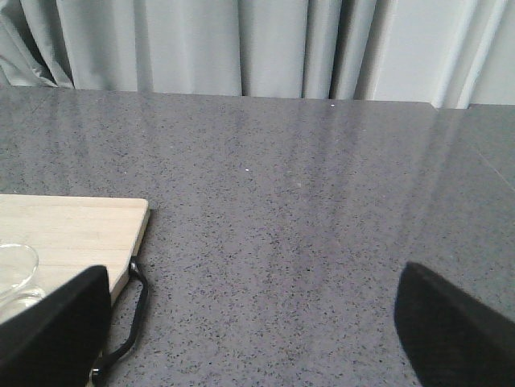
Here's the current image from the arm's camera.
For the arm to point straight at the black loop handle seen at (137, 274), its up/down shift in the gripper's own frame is 12.4 centimetres down.
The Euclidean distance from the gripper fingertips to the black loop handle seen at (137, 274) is 25.9 centimetres.
